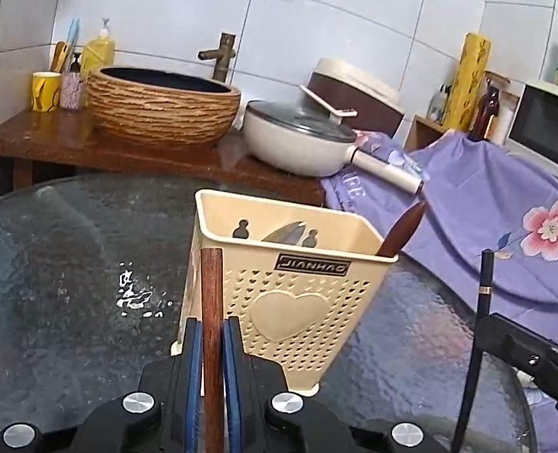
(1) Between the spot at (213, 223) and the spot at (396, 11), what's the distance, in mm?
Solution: Roughly 1255 mm.
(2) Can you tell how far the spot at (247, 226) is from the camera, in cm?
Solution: Roughly 30.6 cm.
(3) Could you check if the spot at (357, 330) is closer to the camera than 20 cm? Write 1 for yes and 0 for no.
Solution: 0
